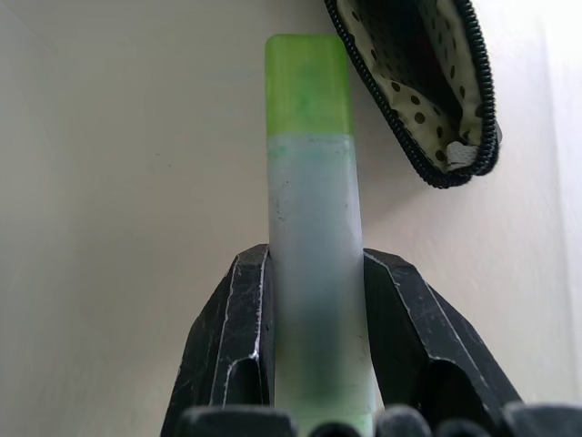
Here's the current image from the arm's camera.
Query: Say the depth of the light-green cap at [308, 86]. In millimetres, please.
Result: Approx. 94 millimeters
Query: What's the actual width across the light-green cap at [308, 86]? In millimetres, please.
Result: Approx. 22 millimeters
